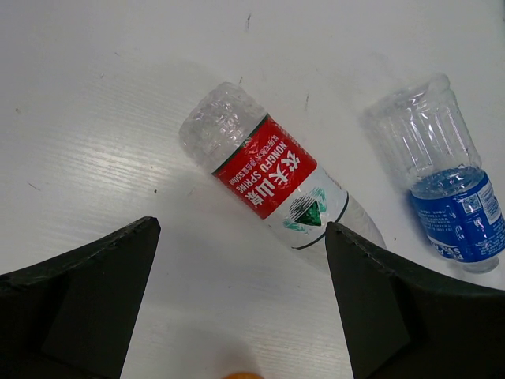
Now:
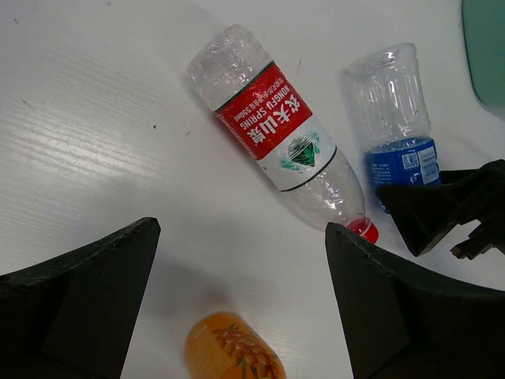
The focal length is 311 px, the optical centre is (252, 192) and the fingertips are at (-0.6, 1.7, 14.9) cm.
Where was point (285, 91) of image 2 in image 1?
[281, 149]
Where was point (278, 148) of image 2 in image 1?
[279, 210]
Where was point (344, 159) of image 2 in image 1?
[359, 210]
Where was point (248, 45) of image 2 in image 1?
[236, 105]
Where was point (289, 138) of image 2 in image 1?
[290, 198]
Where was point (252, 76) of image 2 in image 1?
[242, 139]
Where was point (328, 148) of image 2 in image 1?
[337, 204]
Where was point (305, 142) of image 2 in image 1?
[308, 201]
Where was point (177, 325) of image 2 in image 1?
out of view
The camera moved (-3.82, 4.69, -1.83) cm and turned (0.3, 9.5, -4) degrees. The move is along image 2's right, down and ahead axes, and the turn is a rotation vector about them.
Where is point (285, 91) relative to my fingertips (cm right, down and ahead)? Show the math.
Same point in image 1: (281, 149)
Lens distortion: small
Corrected for the turn = (281, 149) rotated by (-0.3, -9.5, 4) degrees = (232, 151)
Parallax in y = 151 - 91 = 60 px
Pixels from centre = 151 - 192 = -41 px
Depth = (focal length × move down - pixels from centre × move ahead) / parallax = (311 × 4.69 - (-41) × (-1.83)) / 60 = (1458.59 - 75.03) / 60 = 1383.56 / 60 = 23.1 cm
Right of the camera = (x - centre x) × depth / focal length = (285 - 252) × 23.1 / 311 = 2.5 cm
Down from the camera = (y - centre y) × depth / focal length = (91 - 192) × 23.1 / 311 = -7.5 cm
Offset = (right, down, depth) - fingertips = (2.5, -7.5, 23.1) - (-0.6, 1.7, 14.9) = (3.1, -9.2, 8.2) cm
Between the fingers? no
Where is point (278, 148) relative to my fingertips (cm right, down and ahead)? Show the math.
Same point in image 1: (279, 210)
Lens distortion: small
Corrected for the turn = (279, 210) rotated by (-0.3, -9.5, 4) degrees = (226, 212)
Parallax in y = 212 - 148 = 64 px
Pixels from centre = 212 - 192 = 20 px
Depth = (focal length × move down - pixels from centre × move ahead) / parallax = (311 × 4.69 - 20 × (-1.83)) / 64 = (1458.59 - (-36.6)) / 64 = 1495.19 / 64 = 23.4 cm
Right of the camera = (x - centre x) × depth / focal length = (278 - 252) × 23.4 / 311 = 2.0 cm
Down from the camera = (y - centre y) × depth / focal length = (148 - 192) × 23.4 / 311 = -3.3 cm
Offset = (right, down, depth) - fingertips = (2.0, -3.3, 23.4) - (-0.6, 1.7, 14.9) = (2.6, -5.0, 8.5) cm
Between the fingers? no
